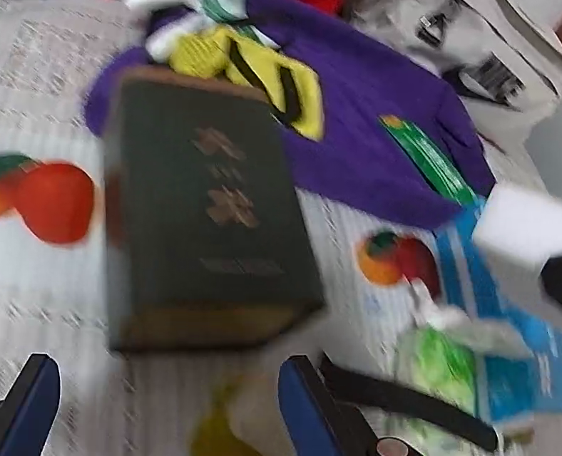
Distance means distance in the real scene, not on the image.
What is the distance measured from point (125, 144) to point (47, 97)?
0.112 metres

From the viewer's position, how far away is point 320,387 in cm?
10.0

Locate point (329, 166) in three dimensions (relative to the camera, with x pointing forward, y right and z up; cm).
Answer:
(27.4, 3.1, 3.8)

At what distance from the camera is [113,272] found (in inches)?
6.62

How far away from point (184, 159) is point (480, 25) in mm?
414

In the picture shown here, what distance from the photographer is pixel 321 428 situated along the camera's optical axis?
86 millimetres

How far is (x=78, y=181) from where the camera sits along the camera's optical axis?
21.2 cm

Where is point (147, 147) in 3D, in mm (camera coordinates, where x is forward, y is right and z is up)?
(165, -51, 32)

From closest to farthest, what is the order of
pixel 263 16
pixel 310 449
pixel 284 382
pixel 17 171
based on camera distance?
pixel 310 449 → pixel 284 382 → pixel 17 171 → pixel 263 16

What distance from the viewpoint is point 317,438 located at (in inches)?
3.43

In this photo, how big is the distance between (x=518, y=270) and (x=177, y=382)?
0.153 metres

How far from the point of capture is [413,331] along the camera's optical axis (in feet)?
0.908

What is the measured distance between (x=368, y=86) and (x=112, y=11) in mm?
251

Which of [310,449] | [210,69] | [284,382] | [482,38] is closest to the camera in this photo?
[310,449]

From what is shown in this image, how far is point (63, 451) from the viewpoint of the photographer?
0.464ft

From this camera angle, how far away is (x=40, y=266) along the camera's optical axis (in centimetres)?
17.7

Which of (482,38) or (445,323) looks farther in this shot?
(482,38)

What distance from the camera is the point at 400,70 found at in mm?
443

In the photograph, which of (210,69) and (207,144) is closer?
(207,144)

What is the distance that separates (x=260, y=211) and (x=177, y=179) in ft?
0.115

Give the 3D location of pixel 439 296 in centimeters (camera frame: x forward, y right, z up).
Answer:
(31.0, 12.0, -4.8)

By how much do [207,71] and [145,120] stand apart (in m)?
0.089
